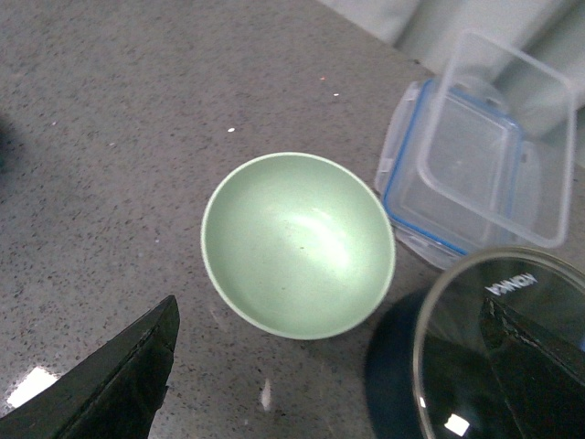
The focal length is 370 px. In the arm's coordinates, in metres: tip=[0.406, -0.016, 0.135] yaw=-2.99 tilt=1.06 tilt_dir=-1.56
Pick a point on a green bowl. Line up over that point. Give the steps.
Green bowl: pixel (297, 240)
Where the gripper would land: (236, 380)
Error right in the image ≈ 0.040 m
Error up in the image ≈ 0.109 m
Image right, in the arm's axes = (cos(yaw), sin(yaw)) = (cos(-2.99), sin(-2.99)) = (-0.989, -0.151)
Image up, in the arm's axes = (-sin(yaw), cos(yaw)) = (0.151, -0.989)
Move = error right × image right + error up × image up = 0.040 × (-0.989, -0.151) + 0.109 × (0.151, -0.989) = (-0.023, -0.114) m
New position = tip + move = (0.406, -0.016) + (-0.023, -0.114) = (0.383, -0.130) m
Length of the move = √((-0.023)² + (-0.114)²) = 0.116 m
Lined up before the move (within 0.02 m)? 0.116 ≥ 0.02, so no
